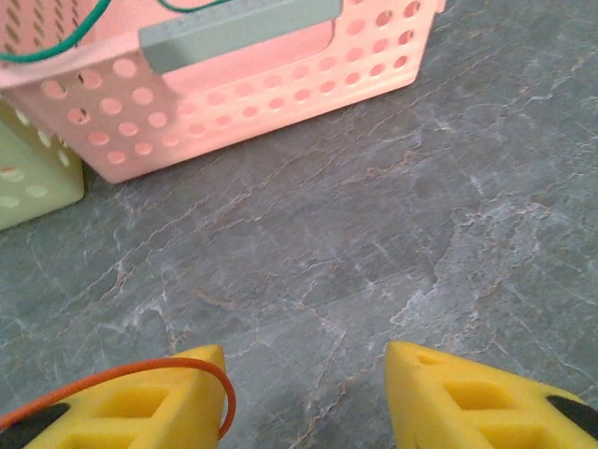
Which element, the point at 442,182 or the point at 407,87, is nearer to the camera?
the point at 442,182

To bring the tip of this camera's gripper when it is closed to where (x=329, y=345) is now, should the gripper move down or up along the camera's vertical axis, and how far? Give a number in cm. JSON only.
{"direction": "down", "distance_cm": 1.9}

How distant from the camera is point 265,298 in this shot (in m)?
0.17

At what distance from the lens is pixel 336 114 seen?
0.720 ft

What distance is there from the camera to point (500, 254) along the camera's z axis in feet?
0.56

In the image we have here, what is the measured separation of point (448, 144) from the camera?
0.659 ft

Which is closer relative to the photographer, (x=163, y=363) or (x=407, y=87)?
(x=163, y=363)

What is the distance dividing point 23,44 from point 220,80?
0.317ft

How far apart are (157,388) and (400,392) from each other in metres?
0.05

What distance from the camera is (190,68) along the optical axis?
0.804 feet

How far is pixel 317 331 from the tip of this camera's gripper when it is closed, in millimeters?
71

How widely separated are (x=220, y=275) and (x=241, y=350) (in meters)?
0.04

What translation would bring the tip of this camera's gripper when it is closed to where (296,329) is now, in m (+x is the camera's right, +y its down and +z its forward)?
(-0.003, 0.013, 0.071)

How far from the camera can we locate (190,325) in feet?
0.56

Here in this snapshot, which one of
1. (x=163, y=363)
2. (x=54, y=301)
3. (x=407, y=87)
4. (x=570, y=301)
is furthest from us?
(x=407, y=87)

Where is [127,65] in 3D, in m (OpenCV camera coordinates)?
(-0.071, -0.063, 0.147)

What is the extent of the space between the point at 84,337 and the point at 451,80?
0.809ft

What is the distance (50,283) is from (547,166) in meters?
0.27

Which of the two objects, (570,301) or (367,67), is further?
(367,67)

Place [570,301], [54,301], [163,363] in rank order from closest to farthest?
[163,363] → [570,301] → [54,301]

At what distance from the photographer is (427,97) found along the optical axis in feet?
0.71

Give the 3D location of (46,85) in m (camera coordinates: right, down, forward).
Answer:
(-0.100, -0.053, 0.141)

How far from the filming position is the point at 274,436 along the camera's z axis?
0.15m

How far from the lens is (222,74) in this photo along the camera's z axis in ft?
0.79

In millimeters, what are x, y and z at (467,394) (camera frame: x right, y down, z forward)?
(33, 34, 72)

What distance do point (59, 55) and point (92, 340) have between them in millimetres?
124

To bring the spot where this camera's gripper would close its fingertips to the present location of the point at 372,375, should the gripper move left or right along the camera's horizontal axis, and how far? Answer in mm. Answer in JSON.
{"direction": "right", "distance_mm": 29}
